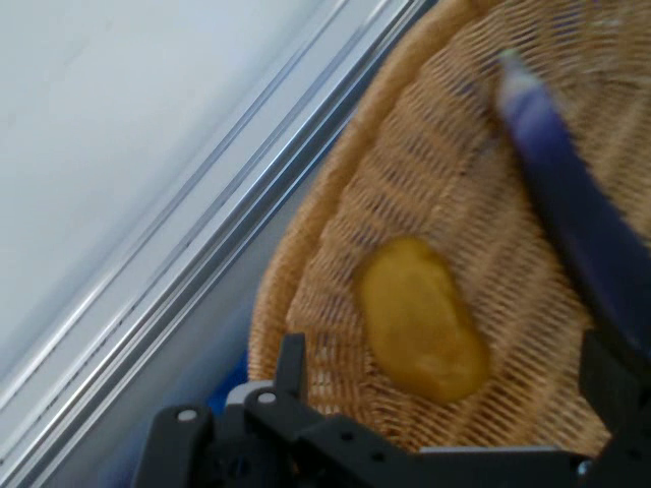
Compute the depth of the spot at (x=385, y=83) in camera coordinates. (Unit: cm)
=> roughly 34.4 cm
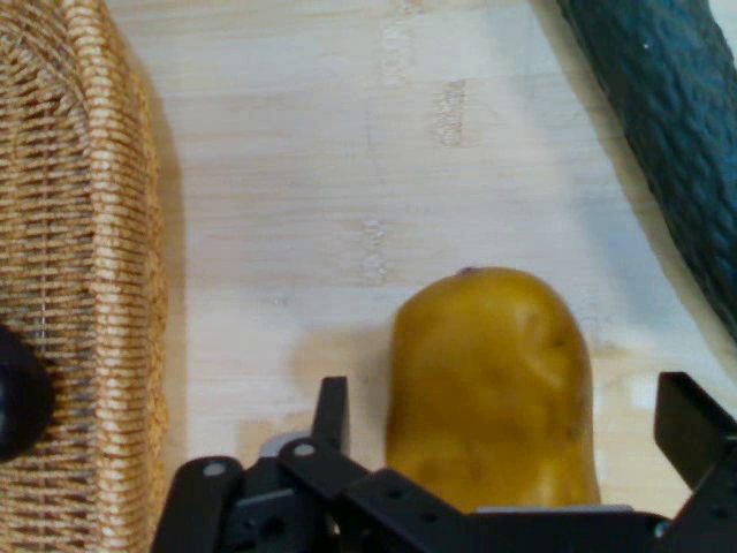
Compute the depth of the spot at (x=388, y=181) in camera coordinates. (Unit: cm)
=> roughly 25.8 cm
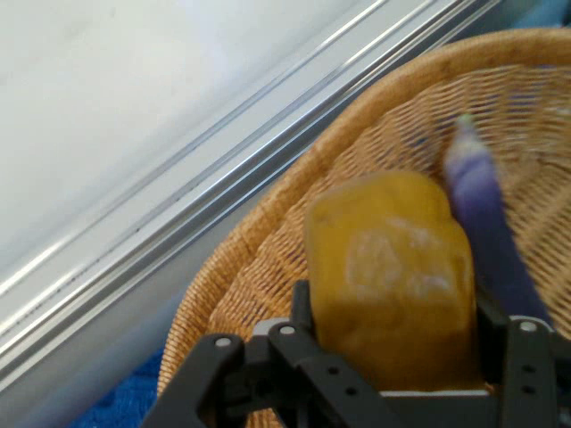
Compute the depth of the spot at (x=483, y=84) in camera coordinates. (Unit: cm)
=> roughly 33.8 cm
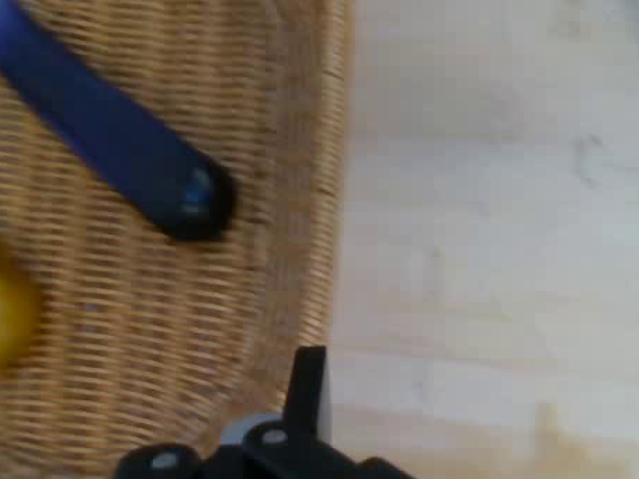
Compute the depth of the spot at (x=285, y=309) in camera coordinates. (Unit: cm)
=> roughly 36.8 cm
